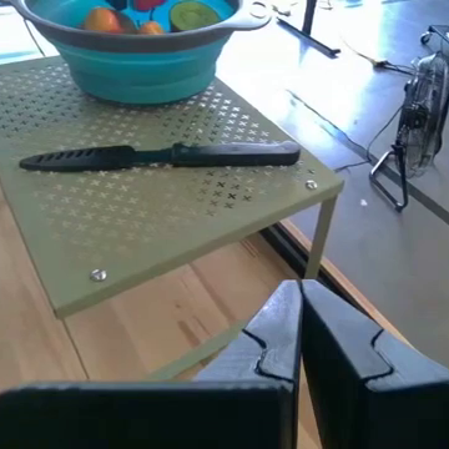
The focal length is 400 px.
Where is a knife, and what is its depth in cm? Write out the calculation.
Location: (237, 155)
Edges: (21, 160), (299, 152)
Size in the image = √((299 − 21)² + (160 − 152)²) = 278 px
Actual size ≈ 21.7 cm
Distance from the camera = focal length × actual size ÷ size in the image = 400 × 21.7 ÷ 278 = 31.2 cm
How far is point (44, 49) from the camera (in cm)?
258.9
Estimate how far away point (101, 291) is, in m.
0.239
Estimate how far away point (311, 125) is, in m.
2.298
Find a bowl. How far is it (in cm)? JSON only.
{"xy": [135, 69], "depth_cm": 32.6}
